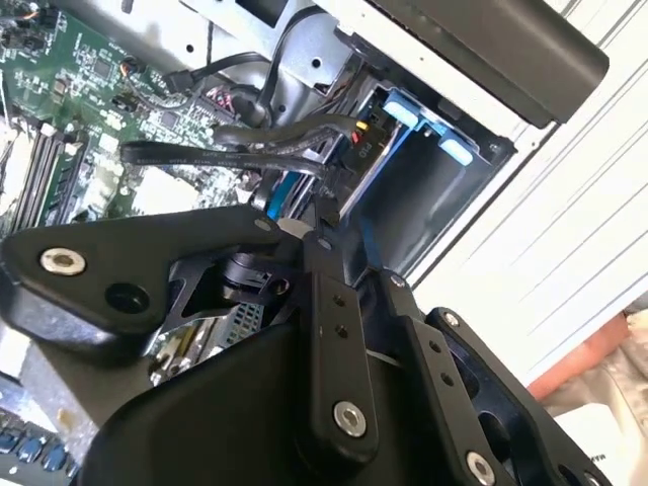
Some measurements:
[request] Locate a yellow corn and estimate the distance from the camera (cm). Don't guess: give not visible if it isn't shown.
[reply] not visible
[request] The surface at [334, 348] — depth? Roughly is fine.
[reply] 8 centimeters
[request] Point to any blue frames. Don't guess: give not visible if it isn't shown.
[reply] [399, 106]
